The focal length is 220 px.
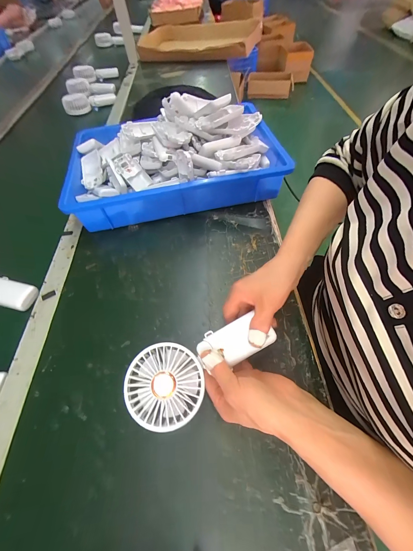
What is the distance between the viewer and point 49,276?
1.333ft

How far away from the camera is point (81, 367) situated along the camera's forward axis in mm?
315

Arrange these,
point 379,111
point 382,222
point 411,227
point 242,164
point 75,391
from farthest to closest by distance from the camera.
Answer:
1. point 242,164
2. point 75,391
3. point 379,111
4. point 382,222
5. point 411,227

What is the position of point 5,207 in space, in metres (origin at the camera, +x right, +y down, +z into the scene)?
(-0.941, -0.320, 1.039)

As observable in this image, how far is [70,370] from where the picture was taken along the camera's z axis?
1.031ft

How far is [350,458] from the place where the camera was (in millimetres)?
193

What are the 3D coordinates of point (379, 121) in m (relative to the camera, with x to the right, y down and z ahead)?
(0.197, -0.174, 0.252)

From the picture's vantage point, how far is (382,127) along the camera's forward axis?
9.68 inches

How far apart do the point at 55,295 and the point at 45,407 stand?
0.569 ft

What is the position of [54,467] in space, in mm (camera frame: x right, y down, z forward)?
(-175, 222, 256)

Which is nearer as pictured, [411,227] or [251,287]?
[411,227]

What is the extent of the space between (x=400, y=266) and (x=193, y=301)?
10.36 inches

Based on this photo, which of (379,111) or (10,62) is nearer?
(379,111)

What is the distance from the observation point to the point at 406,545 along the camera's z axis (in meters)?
0.179

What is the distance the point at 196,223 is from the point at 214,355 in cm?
28.9

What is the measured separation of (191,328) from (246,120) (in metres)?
0.409

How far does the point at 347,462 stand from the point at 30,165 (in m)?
1.362

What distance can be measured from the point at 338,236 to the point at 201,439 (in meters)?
0.289

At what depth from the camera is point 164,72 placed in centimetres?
102.5

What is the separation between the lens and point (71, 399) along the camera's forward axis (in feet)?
0.967

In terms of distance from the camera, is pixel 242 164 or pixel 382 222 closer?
pixel 382 222

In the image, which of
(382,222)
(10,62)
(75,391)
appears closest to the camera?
(382,222)

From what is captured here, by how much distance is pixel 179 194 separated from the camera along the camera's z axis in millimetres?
410
